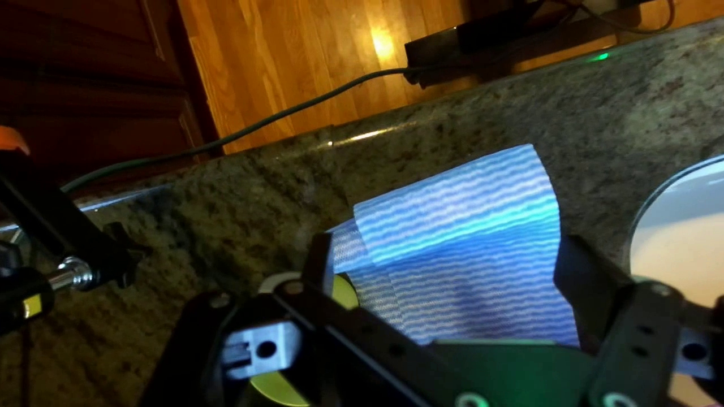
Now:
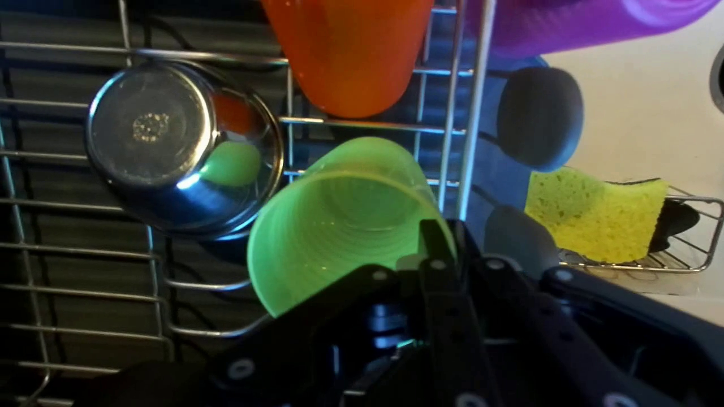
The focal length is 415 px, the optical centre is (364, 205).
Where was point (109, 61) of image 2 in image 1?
out of view
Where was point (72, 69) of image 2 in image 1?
out of view
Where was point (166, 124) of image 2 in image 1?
out of view
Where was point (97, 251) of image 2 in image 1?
out of view
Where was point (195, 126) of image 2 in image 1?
out of view
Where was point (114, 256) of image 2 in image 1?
out of view
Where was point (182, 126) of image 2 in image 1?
out of view
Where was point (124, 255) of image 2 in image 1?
out of view
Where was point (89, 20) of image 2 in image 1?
out of view
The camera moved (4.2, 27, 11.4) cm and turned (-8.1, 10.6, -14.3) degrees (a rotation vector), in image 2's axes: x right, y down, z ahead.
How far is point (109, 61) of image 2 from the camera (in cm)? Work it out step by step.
Same point in image 1: out of view, so can't triangulate
Depth by eye ≈ 24.5 cm
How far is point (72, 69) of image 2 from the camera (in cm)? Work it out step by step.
Same point in image 1: out of view, so can't triangulate
Depth by eye ≈ 24.7 cm
